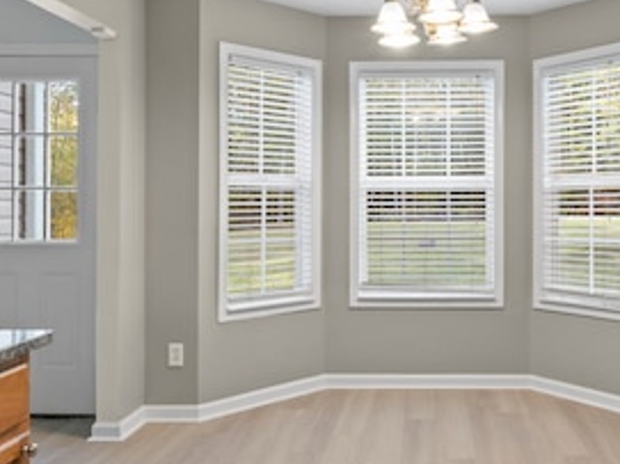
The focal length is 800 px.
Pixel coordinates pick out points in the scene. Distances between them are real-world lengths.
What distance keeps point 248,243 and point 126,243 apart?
2.56 feet

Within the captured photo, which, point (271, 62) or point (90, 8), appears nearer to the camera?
point (90, 8)

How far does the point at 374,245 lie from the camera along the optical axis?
5347 millimetres

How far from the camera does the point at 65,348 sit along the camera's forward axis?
4.88 metres

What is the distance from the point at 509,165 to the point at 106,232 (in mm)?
2526

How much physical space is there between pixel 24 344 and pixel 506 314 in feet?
12.3

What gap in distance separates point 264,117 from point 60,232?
136 centimetres

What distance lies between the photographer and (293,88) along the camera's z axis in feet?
17.0

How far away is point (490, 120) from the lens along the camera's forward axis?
203 inches

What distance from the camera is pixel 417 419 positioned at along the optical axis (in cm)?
454

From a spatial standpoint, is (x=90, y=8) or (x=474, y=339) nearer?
(x=90, y=8)

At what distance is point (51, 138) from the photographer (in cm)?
485

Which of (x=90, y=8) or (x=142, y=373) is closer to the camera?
(x=90, y=8)

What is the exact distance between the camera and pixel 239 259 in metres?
4.94

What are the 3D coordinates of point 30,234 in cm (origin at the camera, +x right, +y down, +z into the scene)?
(-158, 0, 488)

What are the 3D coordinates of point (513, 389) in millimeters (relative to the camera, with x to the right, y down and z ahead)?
(1345, 1036, 5143)

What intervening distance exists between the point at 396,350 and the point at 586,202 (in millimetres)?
1593

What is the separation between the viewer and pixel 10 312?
4888 mm

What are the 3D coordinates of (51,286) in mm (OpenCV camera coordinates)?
(-1459, 307, 4853)

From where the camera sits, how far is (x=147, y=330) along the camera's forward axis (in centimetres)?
478

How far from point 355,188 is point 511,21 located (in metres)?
1.52
